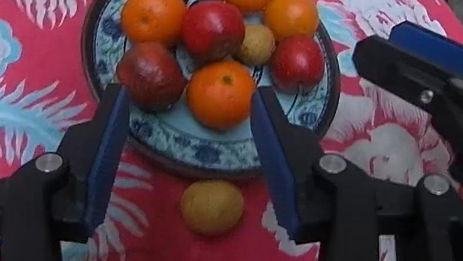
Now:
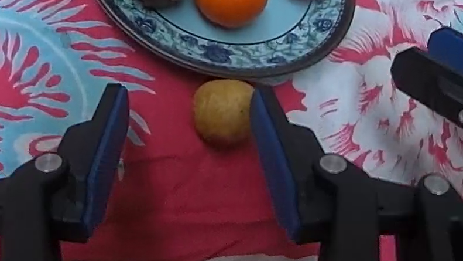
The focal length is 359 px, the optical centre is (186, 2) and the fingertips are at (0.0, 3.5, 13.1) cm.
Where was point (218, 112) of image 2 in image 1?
[208, 208]
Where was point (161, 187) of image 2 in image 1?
out of view
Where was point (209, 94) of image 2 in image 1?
[200, 192]
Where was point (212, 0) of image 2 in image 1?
[204, 108]
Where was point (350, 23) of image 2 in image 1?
[335, 113]
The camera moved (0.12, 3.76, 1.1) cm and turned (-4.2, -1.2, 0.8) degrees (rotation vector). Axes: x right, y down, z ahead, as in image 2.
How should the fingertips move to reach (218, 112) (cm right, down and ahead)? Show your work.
Same point in image 1: (208, 208)
Lens distortion: too large to triangulate
Estimated depth ≈ 12.3 cm
Right of the camera ≈ 1.2 cm
Down from the camera ≈ 3.9 cm
From the fingertips = (right, down, depth) − fingertips = (1.2, 3.9, 12.3) − (0.0, 3.5, 13.1) = (1.2, 0.4, -0.8) cm
Is that point where the fingertips would close? yes
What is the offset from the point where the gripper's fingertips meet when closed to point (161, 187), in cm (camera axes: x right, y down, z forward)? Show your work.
Same point in image 1: out of view, so can't triangulate
Estimated depth ≈ 12.3 cm
Right of the camera ≈ -0.9 cm
Down from the camera ≈ 7.0 cm
From the fingertips = (right, down, depth) − fingertips = (-0.9, 7.0, 12.3) − (0.0, 3.5, 13.1) = (-0.9, 3.5, -0.8) cm
Is that point where the fingertips would close? no
